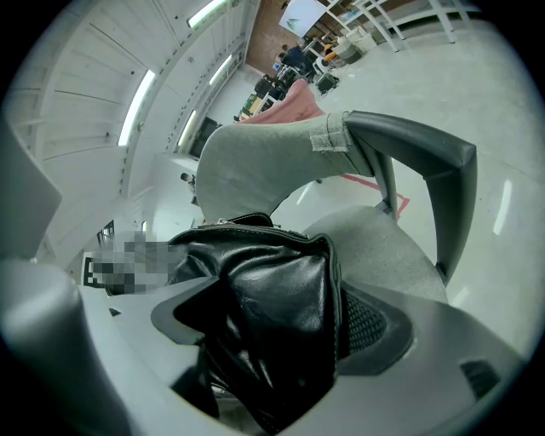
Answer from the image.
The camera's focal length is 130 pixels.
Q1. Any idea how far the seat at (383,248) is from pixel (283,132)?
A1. About 10.3 inches.

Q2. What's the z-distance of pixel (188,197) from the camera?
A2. About 137.6 inches.

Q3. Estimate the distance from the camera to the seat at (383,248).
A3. About 7.1 inches.

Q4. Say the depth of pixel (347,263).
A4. About 9.1 inches.

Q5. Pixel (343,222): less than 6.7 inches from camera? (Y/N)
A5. N.

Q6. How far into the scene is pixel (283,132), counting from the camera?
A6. About 7.6 inches.

